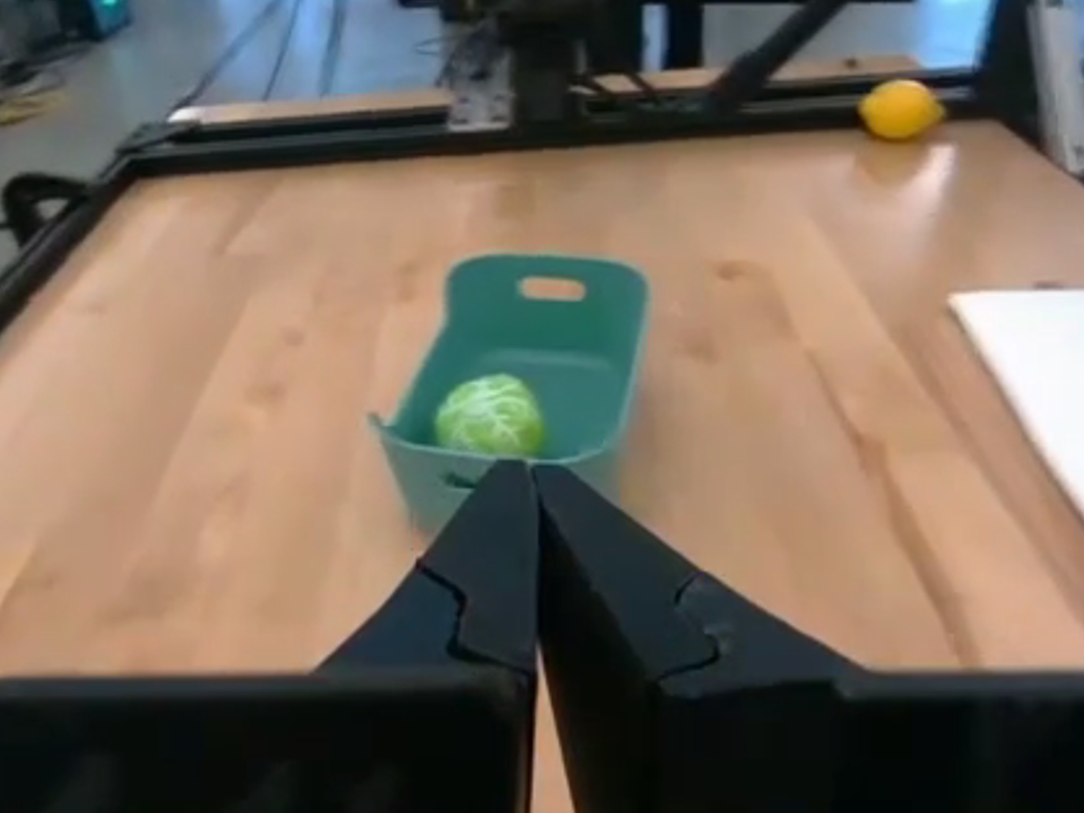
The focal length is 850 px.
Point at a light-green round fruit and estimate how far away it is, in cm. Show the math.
Location: (487, 422)
Edges: (438, 415), (542, 415)
Size in pixels = 542 - 438 = 104 px
Actual size ≈ 4.5 cm
Depth = focal length × actual size / size in pixels = 850 × 4.5 / 104 = 36.8 cm
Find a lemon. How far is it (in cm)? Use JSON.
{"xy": [903, 110], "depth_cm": 63.8}
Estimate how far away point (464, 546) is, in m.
0.08
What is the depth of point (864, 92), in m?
0.71
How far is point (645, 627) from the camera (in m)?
0.07
